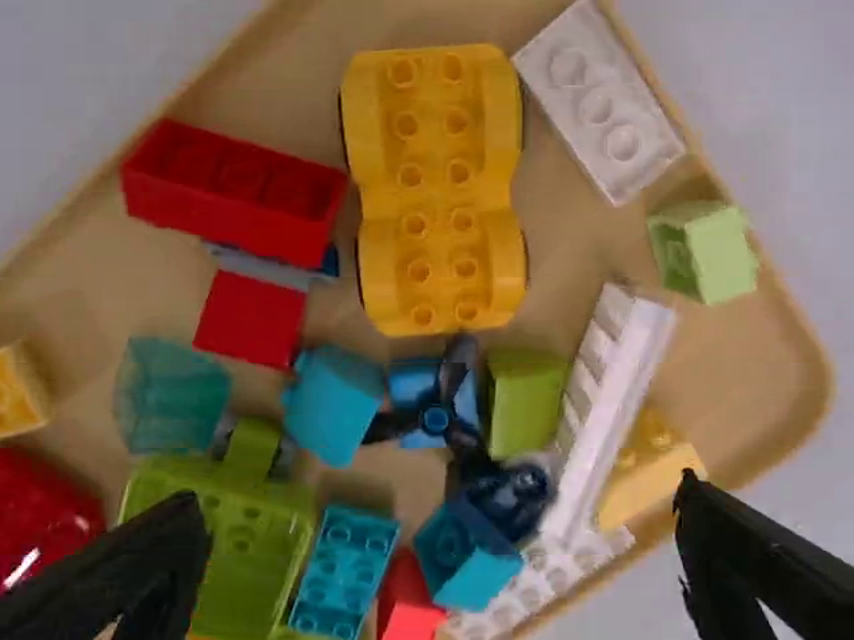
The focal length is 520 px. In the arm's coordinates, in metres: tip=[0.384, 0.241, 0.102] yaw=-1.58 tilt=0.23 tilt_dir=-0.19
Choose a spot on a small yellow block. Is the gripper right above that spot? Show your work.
Small yellow block: at (24, 406)
Spot straight below the gripper: (427, 342)
Gap right in the image ≈ -0.152 m
Gap up in the image ≈ -0.017 m
Image right, in the arm's axes = (cos(yaw), sin(yaw)) = (cos(-1.58), sin(-1.58)) = (-0.009, -1.000)
Image up, in the arm's axes = (-sin(yaw), cos(yaw)) = (1.000, -0.009)
Move = gap right × image right + gap up × image up = -0.152 × (-0.009, -1.000) + (-0.017) × (1.000, -0.009) = (-0.016, 0.152) m
New position = tip + move = (0.384, 0.241) + (-0.016, 0.152) = (0.368, 0.393) m
Length of the move = √((-0.016)² + 0.152²) = 0.153 m
Lined up (within 0.02 m)? 0.153 ≥ 0.02, so no
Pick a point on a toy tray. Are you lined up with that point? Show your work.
Toy tray: at (745, 380)
Spot straight below the gripper: (427, 342)
Gap right in the image ≈ 0.139 m
Gap up in the image ≈ -0.020 m
Image right, in the arm's axes = (cos(yaw), sin(yaw)) = (cos(-1.58), sin(-1.58)) = (-0.009, -1.000)
Image up, in the arm's axes = (-sin(yaw), cos(yaw)) = (1.000, -0.009)
Move = gap right × image right + gap up × image up = 0.139 × (-0.009, -1.000) + (-0.020) × (1.000, -0.009) = (-0.021, -0.139) m
New position = tip + move = (0.384, 0.241) + (-0.021, -0.139) = (0.363, 0.102) m
Length of the move = √((-0.021)² + (-0.139)²) = 0.141 m
Lined up (within 0.02 m)? 0.141 ≥ 0.02, so no
